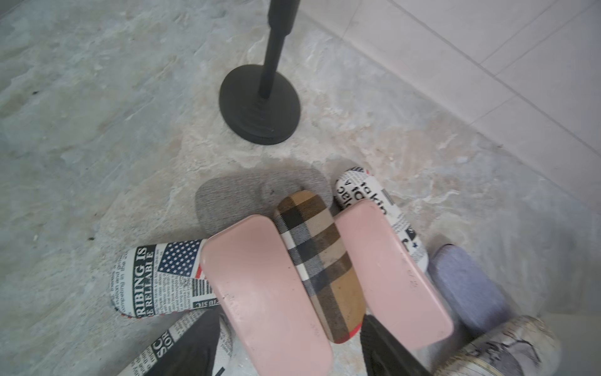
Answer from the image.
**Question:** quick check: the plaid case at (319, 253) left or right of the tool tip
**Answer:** I'm going with right.

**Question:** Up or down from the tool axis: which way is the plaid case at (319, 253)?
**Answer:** It's down in the gripper's frame.

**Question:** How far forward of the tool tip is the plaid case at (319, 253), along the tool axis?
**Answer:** Something like 99 mm.

